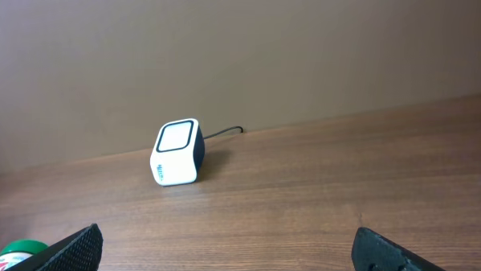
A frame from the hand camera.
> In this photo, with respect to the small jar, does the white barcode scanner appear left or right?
right
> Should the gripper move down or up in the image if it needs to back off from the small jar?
up
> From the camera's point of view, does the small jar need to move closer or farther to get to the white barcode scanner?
farther
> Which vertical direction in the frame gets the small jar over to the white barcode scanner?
up
